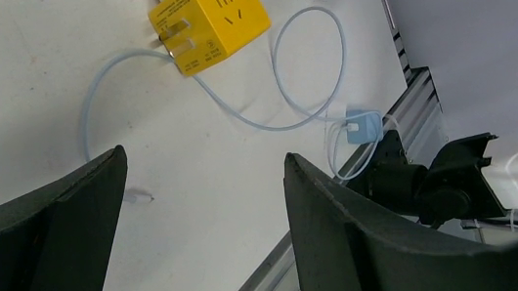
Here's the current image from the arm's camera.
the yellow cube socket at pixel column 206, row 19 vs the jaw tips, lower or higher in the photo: Higher.
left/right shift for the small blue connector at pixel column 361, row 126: 18 cm right.
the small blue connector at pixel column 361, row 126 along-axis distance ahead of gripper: 21 cm.
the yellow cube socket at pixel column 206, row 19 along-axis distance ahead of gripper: 14 cm.
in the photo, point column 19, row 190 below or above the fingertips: Below.
